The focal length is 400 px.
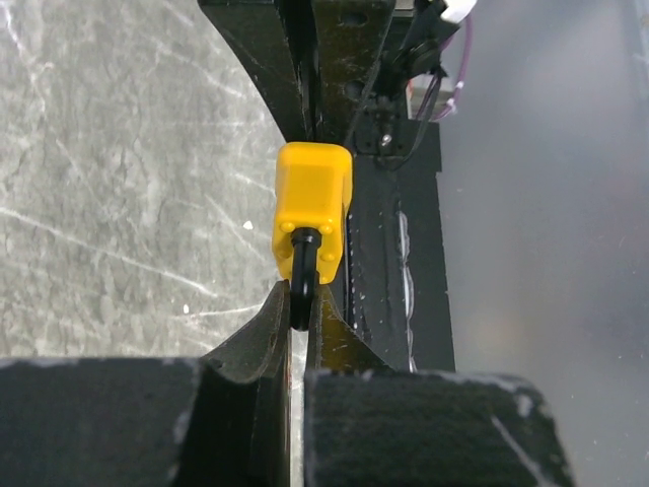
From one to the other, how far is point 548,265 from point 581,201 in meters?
0.111

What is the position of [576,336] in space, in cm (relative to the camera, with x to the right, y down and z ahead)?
(31.9, 11.4, 49.4)

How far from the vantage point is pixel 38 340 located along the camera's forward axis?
0.362 m

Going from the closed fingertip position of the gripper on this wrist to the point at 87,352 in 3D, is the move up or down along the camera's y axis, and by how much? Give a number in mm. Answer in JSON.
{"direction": "down", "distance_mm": 83}

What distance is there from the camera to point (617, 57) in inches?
23.76

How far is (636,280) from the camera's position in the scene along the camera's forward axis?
0.533m

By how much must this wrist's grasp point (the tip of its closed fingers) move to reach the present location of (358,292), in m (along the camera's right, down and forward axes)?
(0.045, 0.034, 0.291)

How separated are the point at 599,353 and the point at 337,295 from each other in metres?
0.350

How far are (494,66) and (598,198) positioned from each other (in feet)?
0.761

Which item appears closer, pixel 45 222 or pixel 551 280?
pixel 45 222

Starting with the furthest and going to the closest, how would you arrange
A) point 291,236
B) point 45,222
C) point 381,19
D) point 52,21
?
point 52,21
point 45,222
point 291,236
point 381,19

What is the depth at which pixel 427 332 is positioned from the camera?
447 mm

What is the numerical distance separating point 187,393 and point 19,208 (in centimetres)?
44.6

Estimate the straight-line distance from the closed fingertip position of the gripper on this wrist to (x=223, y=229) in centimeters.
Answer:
29.0

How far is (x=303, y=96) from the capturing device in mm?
141

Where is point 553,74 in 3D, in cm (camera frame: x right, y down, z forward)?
(33.0, -24.6, 56.4)

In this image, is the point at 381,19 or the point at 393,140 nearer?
the point at 381,19

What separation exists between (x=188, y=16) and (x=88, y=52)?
4.57 inches

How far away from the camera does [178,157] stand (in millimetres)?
423

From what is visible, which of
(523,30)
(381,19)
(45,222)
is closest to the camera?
(381,19)

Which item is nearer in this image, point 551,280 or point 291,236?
point 291,236

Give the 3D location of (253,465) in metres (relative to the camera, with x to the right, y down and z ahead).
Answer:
(-0.011, 0.034, 0.062)

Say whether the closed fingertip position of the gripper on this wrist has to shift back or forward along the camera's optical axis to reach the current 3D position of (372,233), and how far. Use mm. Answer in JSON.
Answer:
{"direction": "forward", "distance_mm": 306}

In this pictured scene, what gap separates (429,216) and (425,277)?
0.241 feet

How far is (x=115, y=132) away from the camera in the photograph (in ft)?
1.351

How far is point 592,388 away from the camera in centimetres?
48.6

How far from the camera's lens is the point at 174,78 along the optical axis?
437mm
